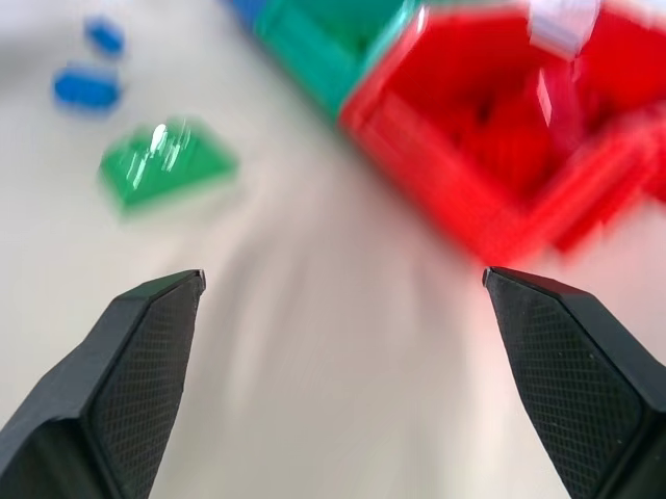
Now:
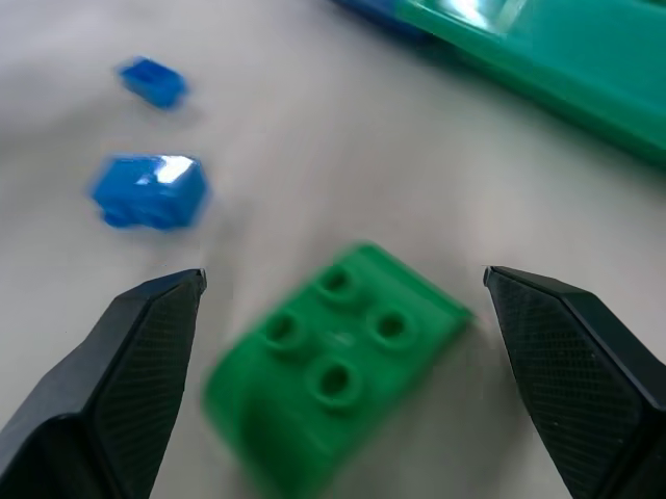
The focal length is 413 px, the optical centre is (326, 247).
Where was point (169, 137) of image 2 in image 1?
[106, 74]
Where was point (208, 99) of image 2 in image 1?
[138, 60]
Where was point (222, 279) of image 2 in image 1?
[114, 142]
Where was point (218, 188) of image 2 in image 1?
[127, 105]
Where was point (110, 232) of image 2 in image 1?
[57, 113]
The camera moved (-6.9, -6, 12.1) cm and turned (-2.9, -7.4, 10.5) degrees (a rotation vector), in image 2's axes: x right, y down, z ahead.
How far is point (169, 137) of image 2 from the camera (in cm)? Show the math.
Same point in image 1: (106, 74)
Lens distortion: small
With the camera's turn undone = (106, 74) rotated by (2.9, 7.4, -10.5) degrees = (139, 98)
Shift in y = 98 - 137 = -39 px
Pixels from centre = 98 - 247 = -149 px
Depth = (focal length * move down - pixels from centre * move ahead) / shift = (413 * (-6) - (-149) * 12.1) / (-39) = (-2478 - (-1802.9)) / (-39) = -675.1 / (-39) = 17.3 cm
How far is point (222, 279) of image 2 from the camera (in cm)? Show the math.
Same point in image 1: (114, 142)
Lens distortion: small
With the camera's turn undone = (114, 142) rotated by (2.9, 7.4, -10.5) degrees = (159, 160)
Shift in y = 160 - 279 = -119 px
Pixels from centre = 160 - 247 = -87 px
Depth = (focal length * move down - pixels from centre * move ahead) / shift = (413 * (-6) - (-87) * 12.1) / (-119) = (-2478 - (-1052.7)) / (-119) = -1425.3 / (-119) = 12.0 cm
